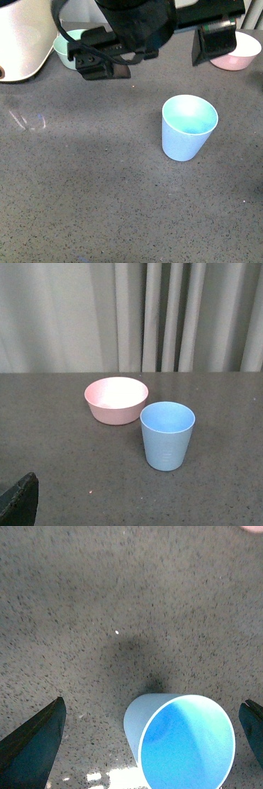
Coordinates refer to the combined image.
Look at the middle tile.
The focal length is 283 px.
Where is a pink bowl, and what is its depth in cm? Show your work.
Location: (115, 398)
Endpoints: (86, 401), (146, 401)
Size in the image = 146 - 86 = 60 px
Physical size ≈ 11.6 cm
Distance = focal length * physical size / size in the image = 283 * 11.6 / 60 = 54.7 cm
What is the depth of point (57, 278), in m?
0.589
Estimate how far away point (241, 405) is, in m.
0.577
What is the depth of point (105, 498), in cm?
38.1
